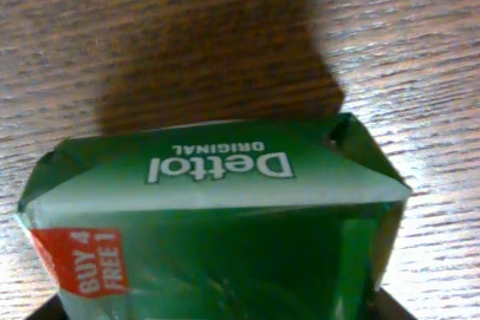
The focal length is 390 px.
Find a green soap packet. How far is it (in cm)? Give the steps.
Pixel: (213, 227)
Edge pixels: (37, 248), (393, 236)
Apparent size = √((393 - 37)² + (248 - 236)²) = 356 px
Real size ≈ 5.0 cm
Distance from the camera = focal length · real size / apparent size = 390 · 5.0 / 356 = 5.5 cm
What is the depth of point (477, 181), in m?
0.081
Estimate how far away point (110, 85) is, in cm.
7.0
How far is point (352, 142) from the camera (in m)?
0.061
